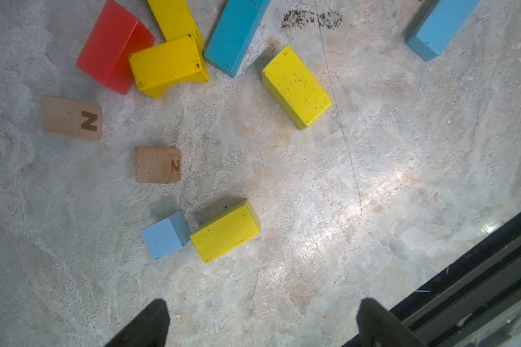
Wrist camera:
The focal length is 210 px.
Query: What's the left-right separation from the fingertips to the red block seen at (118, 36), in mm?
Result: 117 mm to the left
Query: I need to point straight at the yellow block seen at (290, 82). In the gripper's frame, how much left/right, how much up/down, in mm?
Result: 22 mm to the right; 80 mm up
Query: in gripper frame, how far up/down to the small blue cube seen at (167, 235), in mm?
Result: 36 mm down
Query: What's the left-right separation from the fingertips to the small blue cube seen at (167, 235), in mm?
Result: 86 mm to the left
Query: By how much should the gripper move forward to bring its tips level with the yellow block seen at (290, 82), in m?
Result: 0.129 m
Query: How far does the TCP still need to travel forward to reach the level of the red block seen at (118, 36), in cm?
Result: 14.2 cm
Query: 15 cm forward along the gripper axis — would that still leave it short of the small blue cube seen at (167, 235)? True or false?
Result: false
